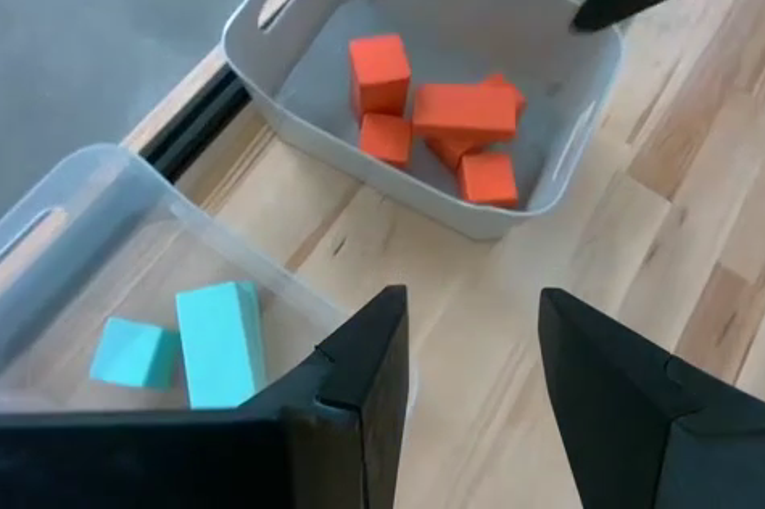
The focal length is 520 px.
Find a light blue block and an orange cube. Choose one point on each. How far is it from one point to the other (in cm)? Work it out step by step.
Light blue block: pixel (139, 347), depth ~ 25.9 cm
Orange cube: pixel (382, 74), depth ~ 29.0 cm
Difference across the image ~ 18.7 cm
Depth difference = 29.0 - 25.9 = 3.1 cm
Total distance = sqrt(difference across the image**2 + depth difference**2) = sqrt(18.7**2 + 3.1**2) = 19.0 cm
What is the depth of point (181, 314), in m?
0.253
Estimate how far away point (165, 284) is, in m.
0.301
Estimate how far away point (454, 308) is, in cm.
31.7
